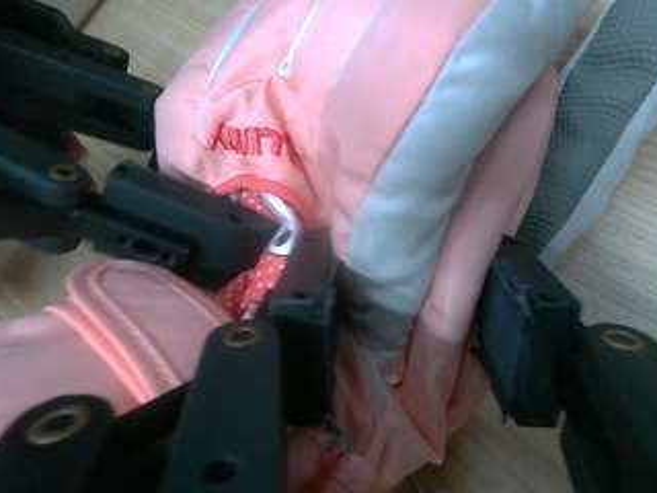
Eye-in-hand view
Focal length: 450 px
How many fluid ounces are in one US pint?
There are 16 US fluid ounces in one US pint.

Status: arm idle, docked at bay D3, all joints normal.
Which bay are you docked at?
Bay D3

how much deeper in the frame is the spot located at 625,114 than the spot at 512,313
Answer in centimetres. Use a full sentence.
The depth of the spot located at 625,114 exceeds that of the spot at 512,313 by 3.2 cm.

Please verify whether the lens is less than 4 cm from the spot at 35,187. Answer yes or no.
no

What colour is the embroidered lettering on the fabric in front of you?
Red

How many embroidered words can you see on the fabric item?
There is one embroidered word.

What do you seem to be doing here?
I seem to be handling a pink fabric bag, with my gripper around its zipped opening.

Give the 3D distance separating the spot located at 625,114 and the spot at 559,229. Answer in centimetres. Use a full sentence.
In the real scene, the spot located at 625,114 and the spot at 559,229 are separated by 3.3 cm, point to point.

